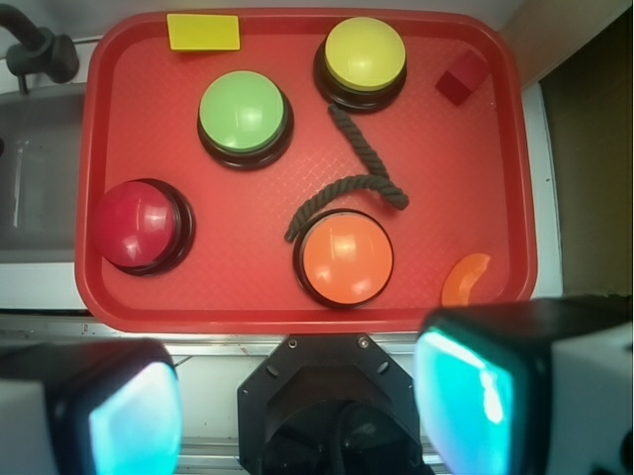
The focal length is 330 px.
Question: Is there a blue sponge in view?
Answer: no

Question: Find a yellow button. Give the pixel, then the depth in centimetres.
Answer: (365,55), 27.3 cm

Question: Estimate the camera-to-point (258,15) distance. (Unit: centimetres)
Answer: approximately 29.8 cm

